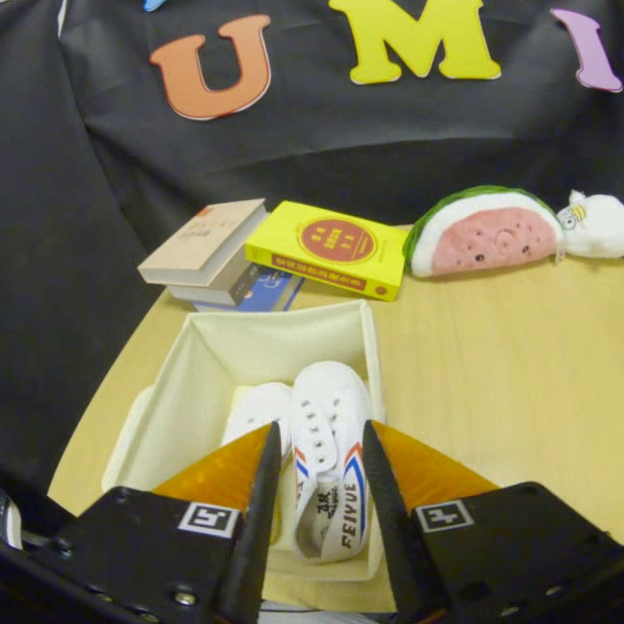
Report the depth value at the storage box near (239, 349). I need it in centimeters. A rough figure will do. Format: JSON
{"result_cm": 33}
